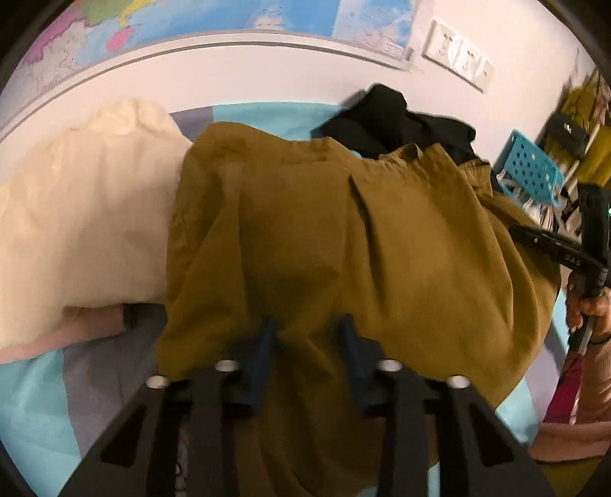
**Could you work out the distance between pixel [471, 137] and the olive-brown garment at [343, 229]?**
53.1cm

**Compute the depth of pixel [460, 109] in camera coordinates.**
37.0cm

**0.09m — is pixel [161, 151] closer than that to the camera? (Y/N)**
N

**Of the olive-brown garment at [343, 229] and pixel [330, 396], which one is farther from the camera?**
the olive-brown garment at [343, 229]

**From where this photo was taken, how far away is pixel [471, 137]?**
39.8cm

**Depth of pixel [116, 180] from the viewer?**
10.7cm

